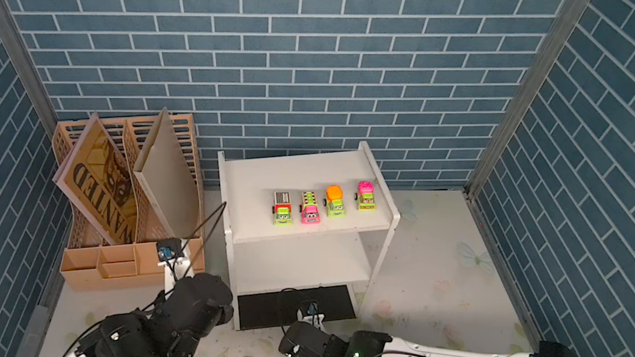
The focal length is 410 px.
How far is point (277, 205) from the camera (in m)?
0.681
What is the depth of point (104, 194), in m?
0.970
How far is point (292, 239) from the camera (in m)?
0.693
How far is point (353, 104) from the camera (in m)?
1.049
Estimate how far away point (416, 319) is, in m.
0.962
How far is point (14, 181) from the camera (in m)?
0.925
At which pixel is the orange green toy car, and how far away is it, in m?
(333, 201), 0.697 m
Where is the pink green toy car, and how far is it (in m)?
(365, 194), 0.707 m
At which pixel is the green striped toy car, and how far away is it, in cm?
(311, 214), 68.4 cm
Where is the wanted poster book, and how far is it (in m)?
(96, 173), 0.945 m
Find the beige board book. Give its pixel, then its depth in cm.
(163, 168), 97.8 cm
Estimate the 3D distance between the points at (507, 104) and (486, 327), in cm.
57.1
